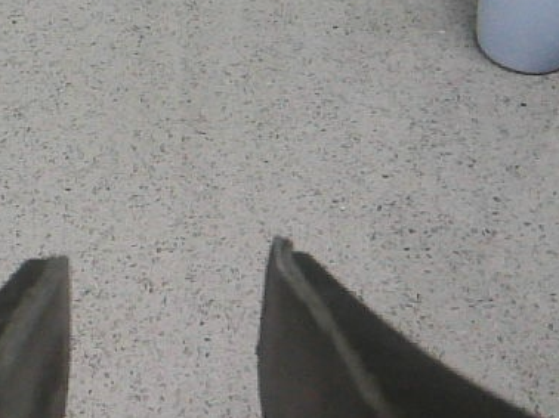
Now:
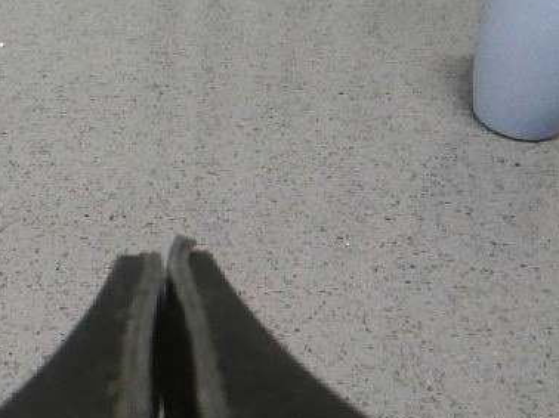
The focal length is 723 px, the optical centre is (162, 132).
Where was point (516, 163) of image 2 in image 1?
[522, 102]
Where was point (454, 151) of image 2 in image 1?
[456, 91]
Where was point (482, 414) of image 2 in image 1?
hidden
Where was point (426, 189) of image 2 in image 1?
[426, 139]
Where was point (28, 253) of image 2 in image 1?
[9, 236]
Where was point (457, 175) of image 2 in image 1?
[459, 120]
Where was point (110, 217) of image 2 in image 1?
[93, 190]
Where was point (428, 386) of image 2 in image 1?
hidden
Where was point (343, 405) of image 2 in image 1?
on the gripper
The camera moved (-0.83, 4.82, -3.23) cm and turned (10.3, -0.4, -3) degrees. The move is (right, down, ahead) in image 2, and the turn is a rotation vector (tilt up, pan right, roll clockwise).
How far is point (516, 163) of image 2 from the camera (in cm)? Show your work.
Match in image 1: (522, 102)
Lens distortion: small
Without the rotation = (522, 102) rotated by (-10.3, 0.4, 3) degrees = (530, 252)
Parallax in y = 252 − 163 = 89 px
Pixels from centre = 252 − 132 = 120 px
Depth = (focal length × move down − pixels from centre × move ahead) / parallax = (723 × 4.82 − 120 × (-3.23)) / 89 = (3484.86 − (-387.6)) / 89 = 3872.46 / 89 = 43.5 cm
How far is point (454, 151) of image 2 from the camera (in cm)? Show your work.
Match in image 1: (456, 91)
Lens distortion: small
Without the rotation = (456, 91) rotated by (-10.3, 0.4, 3) degrees = (463, 237)
Parallax in y = 237 − 151 = 86 px
Pixels from centre = 237 − 132 = 105 px
Depth = (focal length × move down − pixels from centre × move ahead) / parallax = (723 × 4.82 − 105 × (-3.23)) / 86 = (3484.86 − (-339.15)) / 86 = 3824.01 / 86 = 44.5 cm
